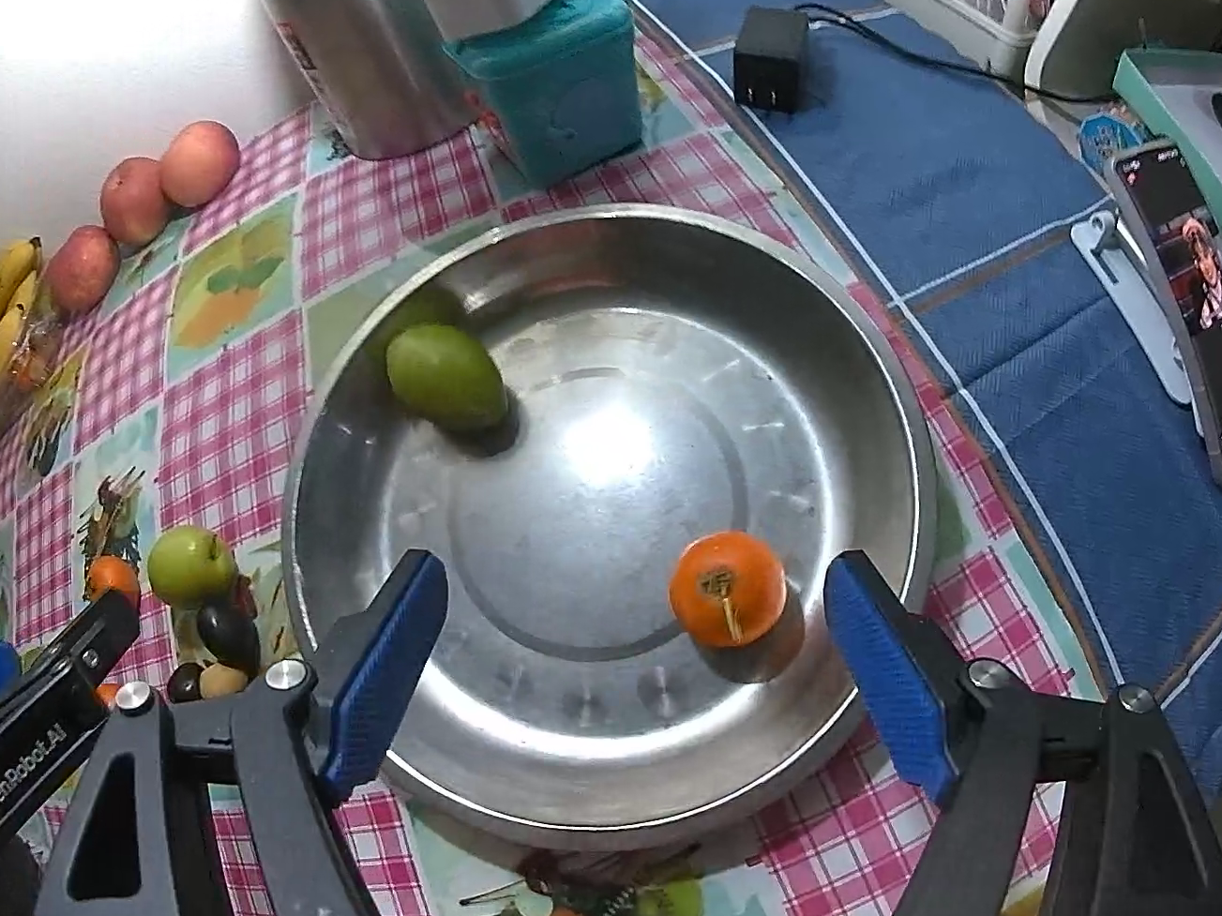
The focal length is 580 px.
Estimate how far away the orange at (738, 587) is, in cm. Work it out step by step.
True size ≈ 3.5 cm
Endpoints: (670, 599), (784, 580)
Size in pixels = √((784 - 670)² + (599 - 580)²) = 116 px
Depth = focal length · true size / size in pixels = 580 · 3.5 / 116 = 17.5 cm
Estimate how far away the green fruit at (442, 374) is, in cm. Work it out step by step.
True size ≈ 4.7 cm
Endpoints: (416, 326), (473, 430)
Size in pixels = √((473 - 416)² + (430 - 326)²) = 119 px
Depth = focal length · true size / size in pixels = 580 · 4.7 / 119 = 22.9 cm
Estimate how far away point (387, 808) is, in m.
0.169
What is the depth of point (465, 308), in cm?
23.9
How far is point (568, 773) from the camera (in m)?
0.161
